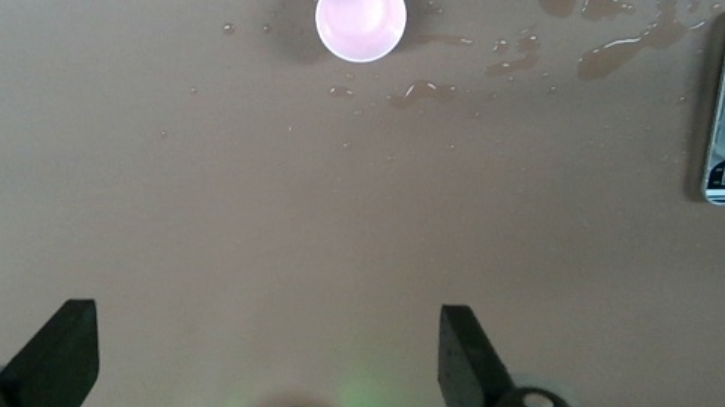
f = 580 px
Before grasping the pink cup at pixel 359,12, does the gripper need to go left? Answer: No
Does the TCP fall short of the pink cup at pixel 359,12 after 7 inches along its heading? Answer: Yes
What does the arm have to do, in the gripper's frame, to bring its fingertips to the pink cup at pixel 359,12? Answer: Right: 2.3 inches, up: 5.0 inches, forward: 15.5 inches
